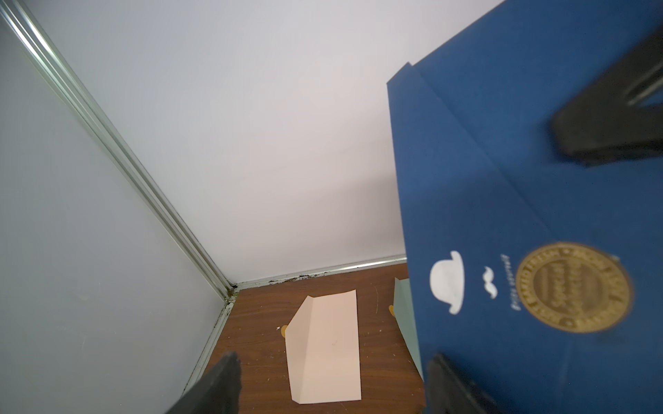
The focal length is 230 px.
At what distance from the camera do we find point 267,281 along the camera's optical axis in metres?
0.666

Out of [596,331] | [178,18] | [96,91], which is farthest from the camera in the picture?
[96,91]

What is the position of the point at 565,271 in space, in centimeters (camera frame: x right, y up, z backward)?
(7.0, -1.3, -6.9)

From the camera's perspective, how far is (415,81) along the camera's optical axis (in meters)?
0.120

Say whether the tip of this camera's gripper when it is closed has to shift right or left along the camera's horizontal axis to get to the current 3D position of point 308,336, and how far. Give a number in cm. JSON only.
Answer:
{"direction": "left", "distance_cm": 5.0}

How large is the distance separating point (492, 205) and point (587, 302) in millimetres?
37

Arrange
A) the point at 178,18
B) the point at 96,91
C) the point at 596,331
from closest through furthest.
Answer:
the point at 596,331 → the point at 178,18 → the point at 96,91

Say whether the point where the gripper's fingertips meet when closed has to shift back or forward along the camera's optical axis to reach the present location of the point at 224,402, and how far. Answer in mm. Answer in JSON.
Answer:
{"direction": "back", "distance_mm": 18}

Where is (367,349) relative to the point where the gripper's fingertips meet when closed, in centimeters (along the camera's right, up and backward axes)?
(6.8, -17.3, -34.8)

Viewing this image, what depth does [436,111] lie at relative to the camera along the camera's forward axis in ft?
0.363

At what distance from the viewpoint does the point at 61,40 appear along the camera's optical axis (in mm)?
395

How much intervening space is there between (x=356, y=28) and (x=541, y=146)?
378 mm

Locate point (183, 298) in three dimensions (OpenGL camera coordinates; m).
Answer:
(-0.371, -0.175, -0.581)

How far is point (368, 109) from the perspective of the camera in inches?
16.54

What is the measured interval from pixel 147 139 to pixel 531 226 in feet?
2.065

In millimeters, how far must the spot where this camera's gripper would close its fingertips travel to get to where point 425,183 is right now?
82

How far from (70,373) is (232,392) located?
49.1 cm

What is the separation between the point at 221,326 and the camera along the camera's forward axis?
60.3 centimetres

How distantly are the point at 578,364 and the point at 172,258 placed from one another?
0.686 meters

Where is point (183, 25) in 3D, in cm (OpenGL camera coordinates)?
(-23.8, 29.8, -37.2)

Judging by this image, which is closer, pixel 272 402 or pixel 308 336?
pixel 272 402

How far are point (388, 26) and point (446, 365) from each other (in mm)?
428

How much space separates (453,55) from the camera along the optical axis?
0.109 m

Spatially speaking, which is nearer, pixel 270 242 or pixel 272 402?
pixel 272 402

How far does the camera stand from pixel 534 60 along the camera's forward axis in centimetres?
8.8

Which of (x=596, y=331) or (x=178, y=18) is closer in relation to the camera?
(x=596, y=331)

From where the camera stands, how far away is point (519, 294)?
0.248ft
